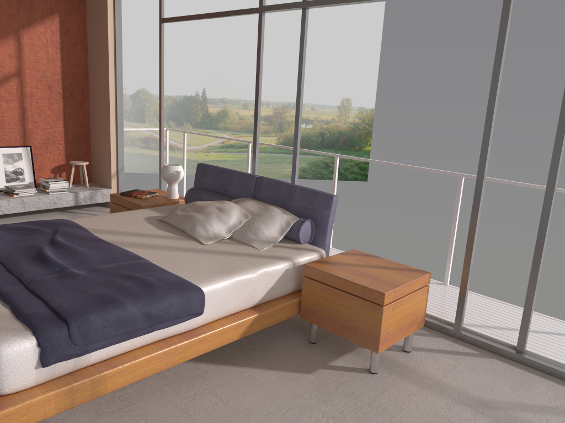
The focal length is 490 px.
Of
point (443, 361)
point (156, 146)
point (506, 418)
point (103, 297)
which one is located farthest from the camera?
point (156, 146)

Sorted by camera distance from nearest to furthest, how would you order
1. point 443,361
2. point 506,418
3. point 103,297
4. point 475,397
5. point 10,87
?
1. point 103,297
2. point 506,418
3. point 475,397
4. point 443,361
5. point 10,87

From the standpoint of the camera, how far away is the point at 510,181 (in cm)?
388

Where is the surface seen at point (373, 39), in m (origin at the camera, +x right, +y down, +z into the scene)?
(4.28, -8.14, 23.10)

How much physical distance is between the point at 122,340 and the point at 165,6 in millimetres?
22060

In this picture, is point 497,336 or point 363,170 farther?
point 363,170

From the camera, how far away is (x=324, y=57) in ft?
75.6

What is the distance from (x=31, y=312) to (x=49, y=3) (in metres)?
5.28

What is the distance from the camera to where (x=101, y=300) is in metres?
2.42

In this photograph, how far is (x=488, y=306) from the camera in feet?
13.0

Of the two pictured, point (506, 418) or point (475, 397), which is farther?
point (475, 397)

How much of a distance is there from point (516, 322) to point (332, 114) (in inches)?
818

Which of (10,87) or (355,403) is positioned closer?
(355,403)

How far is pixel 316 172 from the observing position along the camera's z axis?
24283 mm

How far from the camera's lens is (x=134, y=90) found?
73.5 ft

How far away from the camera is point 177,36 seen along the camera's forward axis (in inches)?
869

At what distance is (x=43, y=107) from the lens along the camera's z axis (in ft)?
20.9

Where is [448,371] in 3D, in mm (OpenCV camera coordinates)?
(1054, 1015, 3100)

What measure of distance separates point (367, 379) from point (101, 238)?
2068 millimetres

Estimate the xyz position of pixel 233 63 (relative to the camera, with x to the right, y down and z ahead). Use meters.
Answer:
(-2.28, -6.87, 22.62)

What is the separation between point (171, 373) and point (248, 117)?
69.2 ft

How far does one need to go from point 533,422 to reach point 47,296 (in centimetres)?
264

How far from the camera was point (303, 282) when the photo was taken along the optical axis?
3.26 metres
